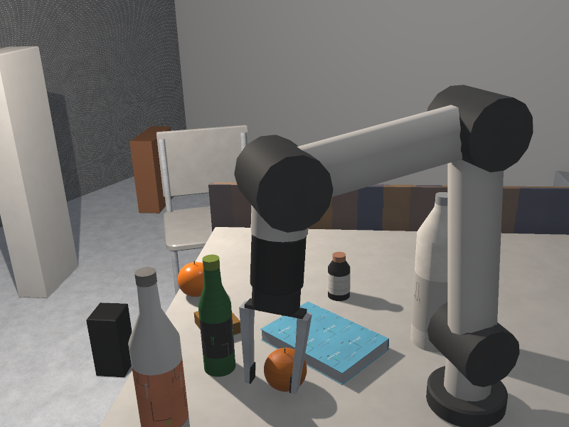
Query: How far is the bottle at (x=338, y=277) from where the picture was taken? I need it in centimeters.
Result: 130.1 centimetres
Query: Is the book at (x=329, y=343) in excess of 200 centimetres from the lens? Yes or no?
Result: no
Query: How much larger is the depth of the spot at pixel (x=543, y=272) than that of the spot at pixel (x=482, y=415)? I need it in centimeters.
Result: 49.6 centimetres
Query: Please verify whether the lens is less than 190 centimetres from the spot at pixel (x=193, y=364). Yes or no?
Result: yes
